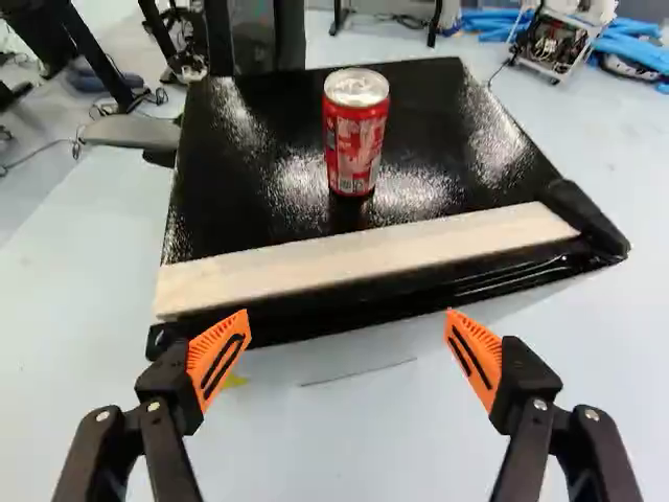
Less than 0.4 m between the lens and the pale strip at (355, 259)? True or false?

true

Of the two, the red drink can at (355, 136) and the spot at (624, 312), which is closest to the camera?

red drink can at (355, 136)

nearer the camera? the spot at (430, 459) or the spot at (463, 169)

spot at (463, 169)

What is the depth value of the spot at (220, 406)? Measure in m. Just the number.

0.861

